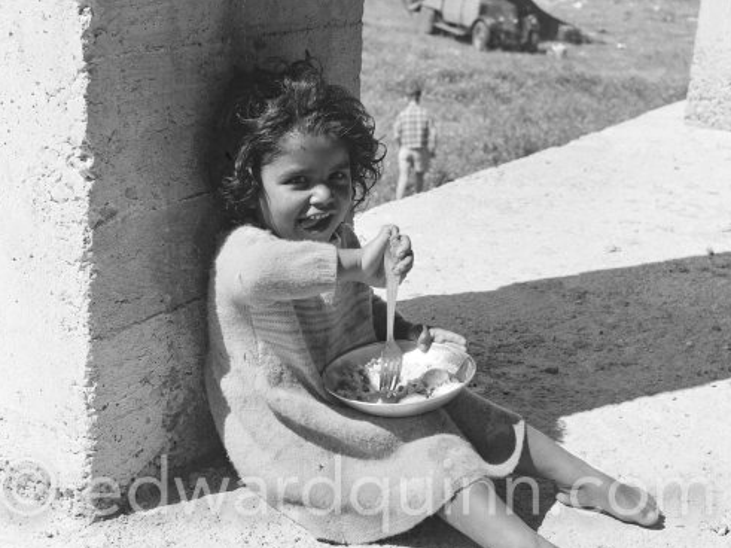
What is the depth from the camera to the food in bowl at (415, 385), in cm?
321.9
